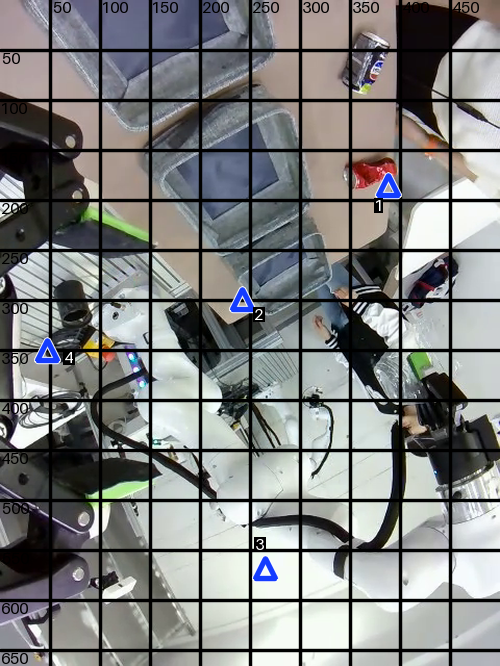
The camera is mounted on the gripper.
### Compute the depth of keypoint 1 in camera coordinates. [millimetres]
921 mm

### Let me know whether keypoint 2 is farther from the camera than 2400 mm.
No

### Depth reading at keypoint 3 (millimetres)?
3040 mm

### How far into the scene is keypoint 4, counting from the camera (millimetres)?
1049 mm

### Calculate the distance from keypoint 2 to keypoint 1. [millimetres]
529 mm

